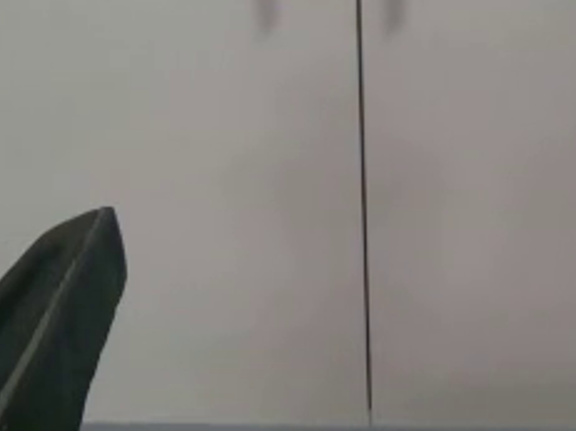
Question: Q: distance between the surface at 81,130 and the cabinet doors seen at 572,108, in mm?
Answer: Around 361 mm

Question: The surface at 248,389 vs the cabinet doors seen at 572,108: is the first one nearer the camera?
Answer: No

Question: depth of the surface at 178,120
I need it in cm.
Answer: Around 61.6 cm

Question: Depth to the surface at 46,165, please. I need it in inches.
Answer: Around 25.7 in

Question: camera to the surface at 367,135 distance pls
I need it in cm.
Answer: Around 60.5 cm

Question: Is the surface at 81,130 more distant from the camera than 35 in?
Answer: No

